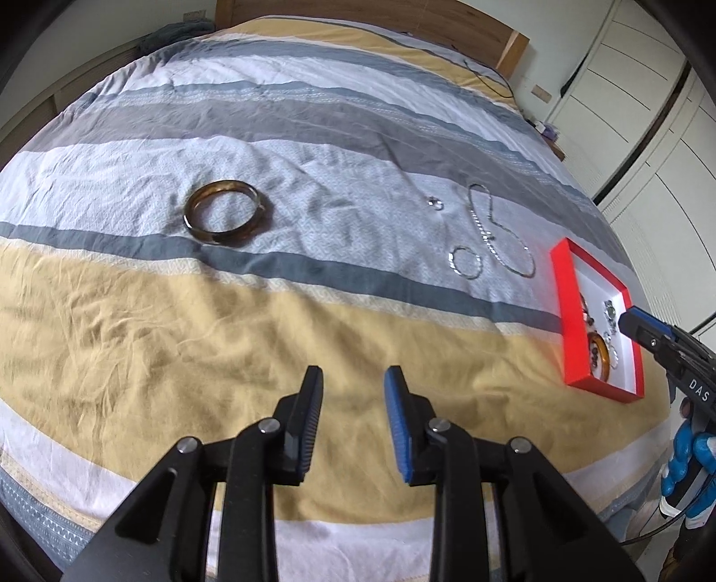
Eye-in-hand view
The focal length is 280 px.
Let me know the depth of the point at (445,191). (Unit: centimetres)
Approx. 31.4 centimetres.
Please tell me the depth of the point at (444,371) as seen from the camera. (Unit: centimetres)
Approx. 19.6 centimetres.
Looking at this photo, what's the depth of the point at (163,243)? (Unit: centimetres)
Approx. 18.7 centimetres.
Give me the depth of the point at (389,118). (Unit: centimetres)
Approx. 39.0 centimetres.
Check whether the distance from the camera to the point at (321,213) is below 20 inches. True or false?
True.
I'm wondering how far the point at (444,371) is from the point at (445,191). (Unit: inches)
Approx. 9.0 inches.
